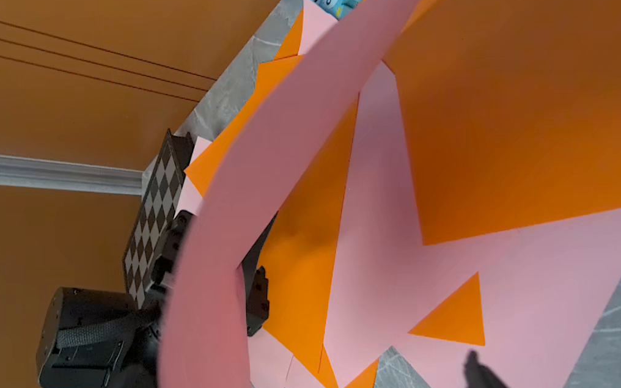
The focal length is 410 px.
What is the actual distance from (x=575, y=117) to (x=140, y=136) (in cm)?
77.1

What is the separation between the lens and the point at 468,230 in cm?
29.7

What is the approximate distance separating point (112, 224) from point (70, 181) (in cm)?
12.5

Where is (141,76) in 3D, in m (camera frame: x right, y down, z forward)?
(-0.276, -0.180, 0.654)

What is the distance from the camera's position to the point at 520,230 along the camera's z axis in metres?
0.268

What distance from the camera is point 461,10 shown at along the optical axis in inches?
12.21

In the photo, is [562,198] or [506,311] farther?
[506,311]

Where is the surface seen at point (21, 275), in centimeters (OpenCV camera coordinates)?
(-55.9, 14.4, 80.7)

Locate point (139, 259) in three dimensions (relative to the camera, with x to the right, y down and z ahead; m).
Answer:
(-0.320, 0.110, 0.777)

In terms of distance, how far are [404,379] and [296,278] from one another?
0.511ft

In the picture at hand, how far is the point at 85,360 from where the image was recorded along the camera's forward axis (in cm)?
34.4

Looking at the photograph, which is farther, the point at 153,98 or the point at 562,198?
the point at 153,98

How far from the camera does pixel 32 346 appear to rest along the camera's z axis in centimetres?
78.7

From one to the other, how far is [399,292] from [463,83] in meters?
0.161

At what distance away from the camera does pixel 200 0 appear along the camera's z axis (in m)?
0.531

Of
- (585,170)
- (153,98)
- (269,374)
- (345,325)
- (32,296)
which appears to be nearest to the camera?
(585,170)

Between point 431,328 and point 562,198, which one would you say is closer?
point 562,198

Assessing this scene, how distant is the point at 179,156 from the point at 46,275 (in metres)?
0.405

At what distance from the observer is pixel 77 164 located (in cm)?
88.8

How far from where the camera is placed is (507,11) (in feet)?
0.920

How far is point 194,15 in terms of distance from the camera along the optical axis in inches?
21.80

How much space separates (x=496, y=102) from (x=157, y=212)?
0.599m

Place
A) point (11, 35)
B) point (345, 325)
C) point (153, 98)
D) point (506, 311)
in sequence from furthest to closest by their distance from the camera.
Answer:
point (153, 98) > point (11, 35) > point (345, 325) > point (506, 311)
